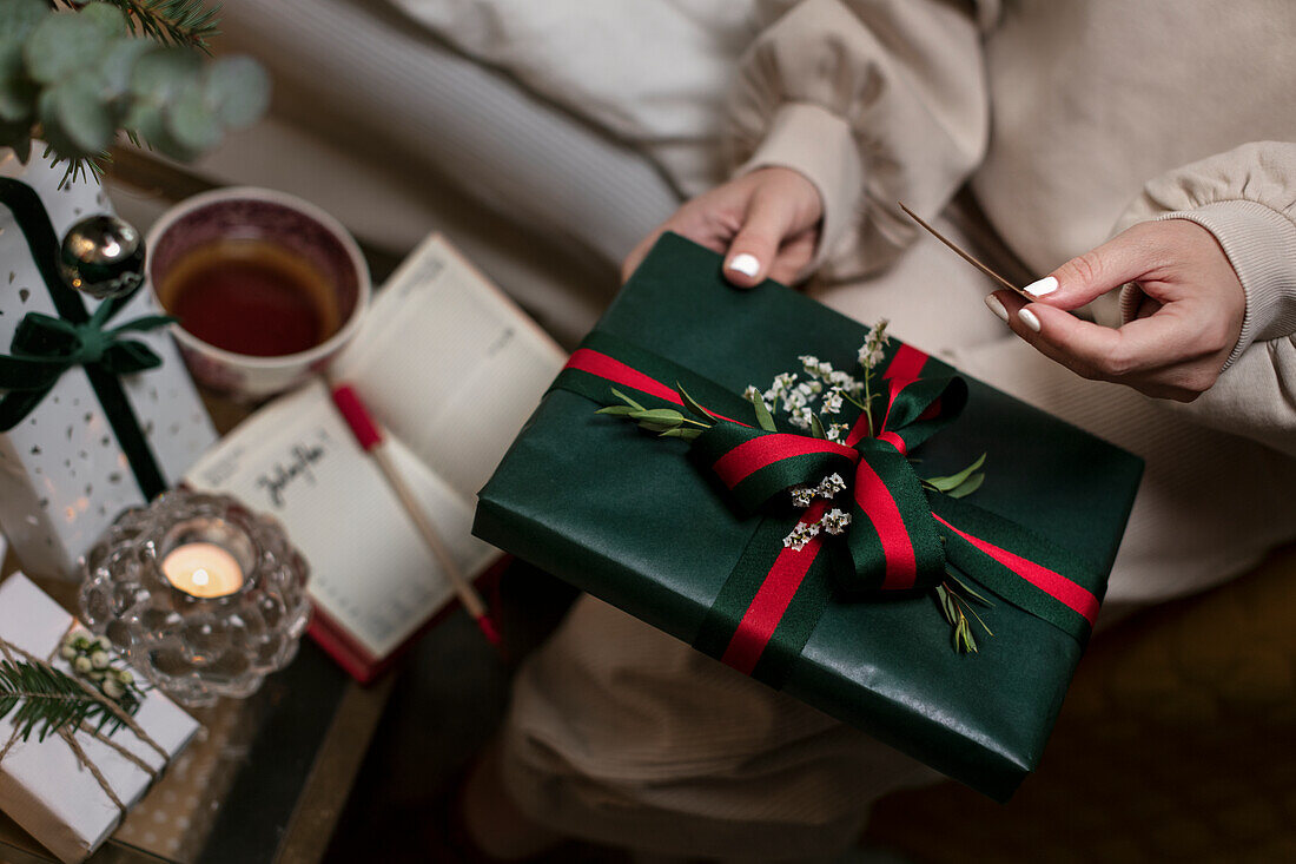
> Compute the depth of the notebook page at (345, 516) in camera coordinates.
Roughly 718 mm from the viewpoint.
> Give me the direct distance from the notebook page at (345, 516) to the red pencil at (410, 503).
Around 38 mm.
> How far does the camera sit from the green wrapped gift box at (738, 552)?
It's about 505 mm away.
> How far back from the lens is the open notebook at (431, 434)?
Looks like 764 mm.
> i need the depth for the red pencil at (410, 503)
Its depth is about 728 mm.
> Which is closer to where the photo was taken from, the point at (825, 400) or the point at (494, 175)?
The point at (825, 400), I think.
